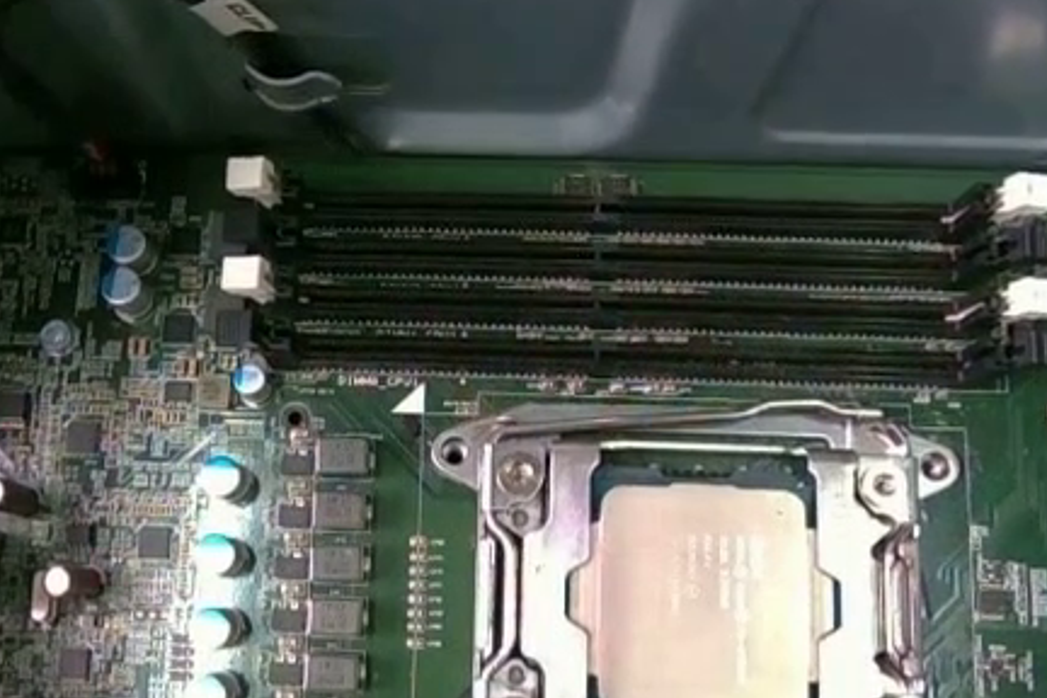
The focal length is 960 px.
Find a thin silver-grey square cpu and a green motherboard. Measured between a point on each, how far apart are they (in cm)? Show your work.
Thin silver-grey square cpu: pixel (708, 607), depth ≈ 17.7 cm
Green motherboard: pixel (149, 374), depth ≈ 19.5 cm
Gap in the image plane ≈ 11.8 cm
Depth gap = 19.5 - 17.7 = 1.8 cm
Straight-line distance = √(gap in the image plane² + depth gap²) = √(11.8² + 1.8²) = 11.9 cm
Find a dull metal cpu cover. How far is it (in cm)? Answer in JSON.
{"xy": [519, 495], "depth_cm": 18.3}
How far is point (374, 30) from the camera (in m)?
0.168
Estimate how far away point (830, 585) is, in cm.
17.8
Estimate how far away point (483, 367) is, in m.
0.191
